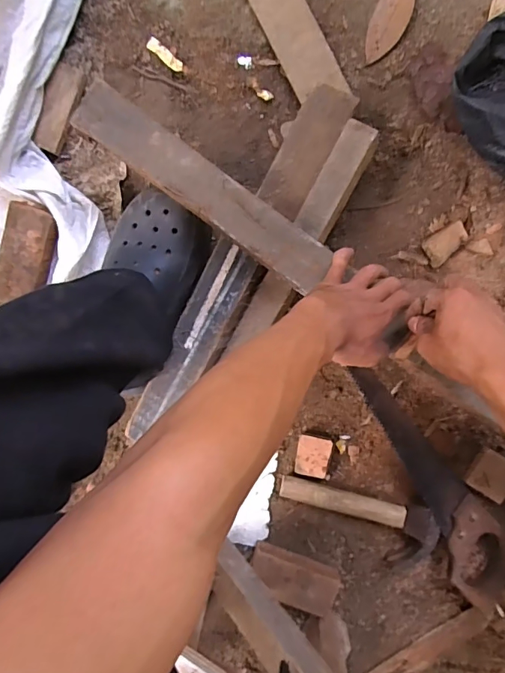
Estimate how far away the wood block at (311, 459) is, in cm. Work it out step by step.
Opposite edges: (317, 437), (308, 477)
Physical span ≈ 5.8 cm
Span in the image = √((317 - 308)² + (477 - 437)²) = 41 px
Focal length ≈ 450 px
Depth = focal length · physical span / span in the image = 450 · 5.8 / 41 = 63.7 cm
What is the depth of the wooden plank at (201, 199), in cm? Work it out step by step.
Opposite edges: (82, 98), (323, 278)
Physical span ≈ 32.8 cm
Span in the image = √((323 - 82)² + (278 - 98)²) = 301 px
Depth = focal length · physical span / span in the image = 450 · 32.8 / 301 = 49.0 cm
